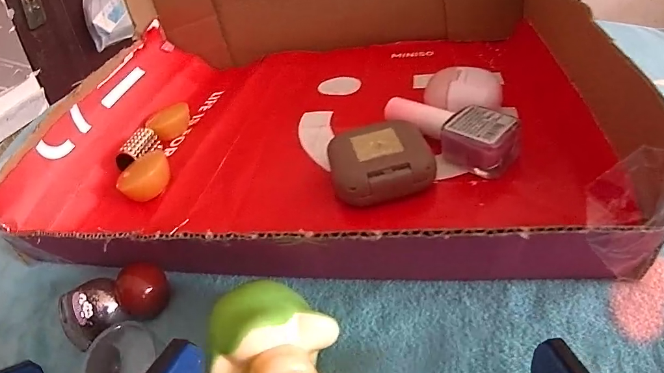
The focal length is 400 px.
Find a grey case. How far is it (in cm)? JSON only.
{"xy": [378, 164], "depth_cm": 17.7}
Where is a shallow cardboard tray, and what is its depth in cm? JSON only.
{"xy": [300, 252], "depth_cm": 13.7}
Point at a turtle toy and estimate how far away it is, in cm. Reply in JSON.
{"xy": [268, 349], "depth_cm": 11.5}
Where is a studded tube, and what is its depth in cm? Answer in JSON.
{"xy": [141, 148], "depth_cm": 23.8}
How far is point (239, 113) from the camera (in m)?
0.274
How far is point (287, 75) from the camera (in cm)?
31.1
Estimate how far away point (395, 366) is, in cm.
13.3
